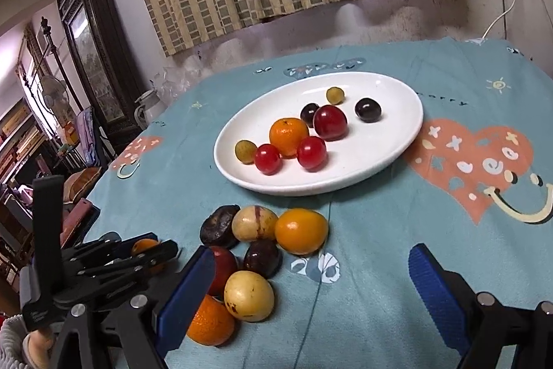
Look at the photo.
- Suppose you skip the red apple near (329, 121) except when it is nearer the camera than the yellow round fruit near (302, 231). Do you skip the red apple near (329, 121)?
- yes
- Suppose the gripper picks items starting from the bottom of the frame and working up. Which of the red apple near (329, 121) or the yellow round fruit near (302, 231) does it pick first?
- the yellow round fruit
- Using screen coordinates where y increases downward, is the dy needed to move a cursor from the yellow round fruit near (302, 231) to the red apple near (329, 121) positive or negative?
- negative
